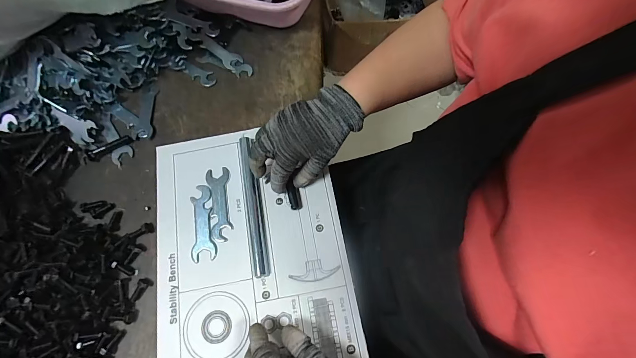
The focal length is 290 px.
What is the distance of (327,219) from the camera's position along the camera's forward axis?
14.04 inches

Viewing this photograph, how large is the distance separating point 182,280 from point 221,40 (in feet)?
1.150

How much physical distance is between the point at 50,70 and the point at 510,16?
57.9cm

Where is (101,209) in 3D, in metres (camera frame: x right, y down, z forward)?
(-0.281, 0.039, 0.383)

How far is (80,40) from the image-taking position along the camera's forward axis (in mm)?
409

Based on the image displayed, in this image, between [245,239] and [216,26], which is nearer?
[245,239]

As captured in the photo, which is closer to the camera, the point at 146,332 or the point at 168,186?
the point at 146,332

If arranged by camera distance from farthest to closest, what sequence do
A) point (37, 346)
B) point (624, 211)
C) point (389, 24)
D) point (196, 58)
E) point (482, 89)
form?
1. point (389, 24)
2. point (196, 58)
3. point (37, 346)
4. point (482, 89)
5. point (624, 211)

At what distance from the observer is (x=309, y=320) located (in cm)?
32.4

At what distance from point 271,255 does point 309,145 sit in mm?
140

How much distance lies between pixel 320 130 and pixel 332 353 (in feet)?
0.776

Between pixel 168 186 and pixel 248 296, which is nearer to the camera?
pixel 248 296

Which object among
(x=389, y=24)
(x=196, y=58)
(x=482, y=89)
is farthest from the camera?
(x=389, y=24)

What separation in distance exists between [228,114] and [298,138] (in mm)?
158

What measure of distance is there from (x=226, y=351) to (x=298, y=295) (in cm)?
9.6

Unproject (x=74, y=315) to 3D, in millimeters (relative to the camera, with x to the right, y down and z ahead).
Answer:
(-267, 150, 323)

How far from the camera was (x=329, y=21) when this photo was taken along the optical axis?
1.023m

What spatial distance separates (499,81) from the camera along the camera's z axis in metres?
0.199

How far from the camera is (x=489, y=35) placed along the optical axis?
205mm

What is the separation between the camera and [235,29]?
0.460 m

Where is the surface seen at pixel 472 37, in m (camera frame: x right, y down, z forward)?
(0.148, -0.136, 0.283)

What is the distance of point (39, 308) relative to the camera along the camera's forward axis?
317 mm

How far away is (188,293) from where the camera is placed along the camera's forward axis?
1.113 ft
